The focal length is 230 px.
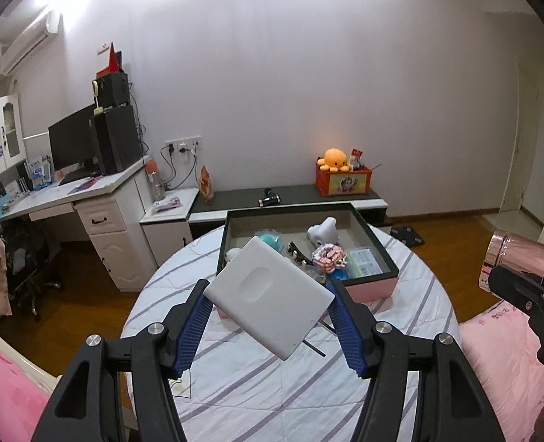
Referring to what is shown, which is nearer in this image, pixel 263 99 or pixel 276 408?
pixel 276 408

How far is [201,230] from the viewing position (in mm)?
1245

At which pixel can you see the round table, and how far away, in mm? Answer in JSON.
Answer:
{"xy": [273, 395], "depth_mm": 214}

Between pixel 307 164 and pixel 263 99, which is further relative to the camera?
pixel 307 164

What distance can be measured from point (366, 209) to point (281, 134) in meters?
0.706

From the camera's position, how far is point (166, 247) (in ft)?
4.157

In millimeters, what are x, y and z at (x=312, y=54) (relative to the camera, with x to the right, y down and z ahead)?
(255, -1036, 1119)

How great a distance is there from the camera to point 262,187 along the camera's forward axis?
5.007 feet

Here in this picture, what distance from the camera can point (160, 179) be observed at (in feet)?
4.482

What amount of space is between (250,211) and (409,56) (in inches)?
66.93

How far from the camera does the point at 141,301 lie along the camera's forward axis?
1.115 feet

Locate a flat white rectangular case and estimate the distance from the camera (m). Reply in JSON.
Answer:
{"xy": [269, 299], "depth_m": 0.099}

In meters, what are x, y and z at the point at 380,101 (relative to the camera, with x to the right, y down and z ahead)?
(0.754, -0.831, 1.298)

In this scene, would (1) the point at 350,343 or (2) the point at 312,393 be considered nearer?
(1) the point at 350,343

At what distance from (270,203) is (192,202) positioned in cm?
46.4

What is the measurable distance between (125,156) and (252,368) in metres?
1.292

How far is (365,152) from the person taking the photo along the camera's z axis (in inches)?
58.58

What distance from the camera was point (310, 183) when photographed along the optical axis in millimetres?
1570

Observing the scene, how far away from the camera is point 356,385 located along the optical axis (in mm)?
213
